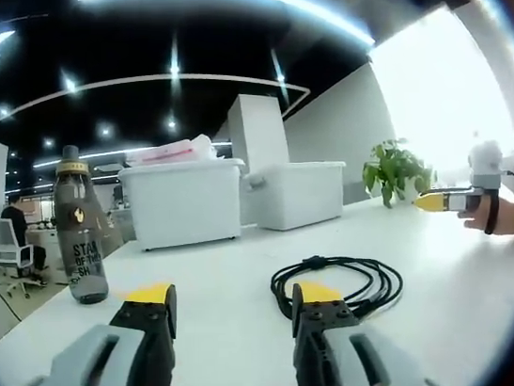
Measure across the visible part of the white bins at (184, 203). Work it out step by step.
Real size ~ 36.2 cm
Edges: (131, 209), (239, 197)
Size in the image = sqrt((239 - 131)**2 + (209 - 197)**2) = 109 px
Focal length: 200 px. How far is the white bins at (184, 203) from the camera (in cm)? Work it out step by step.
Distance = focal length * real size / size in the image = 200 * 36.2 / 109 = 66.4 cm
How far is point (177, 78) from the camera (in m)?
2.442
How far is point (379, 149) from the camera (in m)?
0.762
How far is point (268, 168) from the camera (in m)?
0.697
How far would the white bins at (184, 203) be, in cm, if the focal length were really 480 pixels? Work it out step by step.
Distance = focal length * real size / size in the image = 480 * 36.2 / 109 = 159.4 cm
